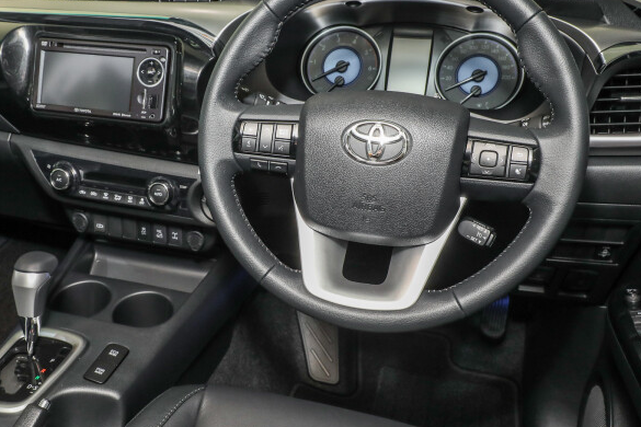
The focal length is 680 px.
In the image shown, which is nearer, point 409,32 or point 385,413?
point 409,32

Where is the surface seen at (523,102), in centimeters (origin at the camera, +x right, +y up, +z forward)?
(34, 19, 121)

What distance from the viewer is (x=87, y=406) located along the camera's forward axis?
4.20 feet

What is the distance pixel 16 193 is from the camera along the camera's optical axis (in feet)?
5.33

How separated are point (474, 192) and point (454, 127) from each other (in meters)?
0.10

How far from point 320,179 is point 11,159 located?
3.00 feet

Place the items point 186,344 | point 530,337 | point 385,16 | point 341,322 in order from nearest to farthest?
point 341,322
point 385,16
point 186,344
point 530,337

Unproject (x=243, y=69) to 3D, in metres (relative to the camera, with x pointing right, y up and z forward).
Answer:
(-0.11, 0.21, 0.96)

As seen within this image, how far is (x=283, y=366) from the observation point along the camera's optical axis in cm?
188

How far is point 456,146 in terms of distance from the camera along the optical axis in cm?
90

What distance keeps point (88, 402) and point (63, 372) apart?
8 cm

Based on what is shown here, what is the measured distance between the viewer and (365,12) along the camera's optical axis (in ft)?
3.87

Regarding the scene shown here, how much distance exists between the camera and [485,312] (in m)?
1.81

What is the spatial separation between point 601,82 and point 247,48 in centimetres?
60

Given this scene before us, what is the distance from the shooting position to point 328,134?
92cm

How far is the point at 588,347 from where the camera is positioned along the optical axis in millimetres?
1597

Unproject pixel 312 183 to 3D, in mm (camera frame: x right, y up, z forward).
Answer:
(-12, 41, 935)

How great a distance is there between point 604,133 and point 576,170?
0.39 m

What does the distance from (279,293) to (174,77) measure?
51 cm

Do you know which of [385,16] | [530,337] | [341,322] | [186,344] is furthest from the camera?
[530,337]

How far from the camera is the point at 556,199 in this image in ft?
2.95

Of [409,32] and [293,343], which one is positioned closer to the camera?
[409,32]

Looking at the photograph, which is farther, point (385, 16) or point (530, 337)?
point (530, 337)
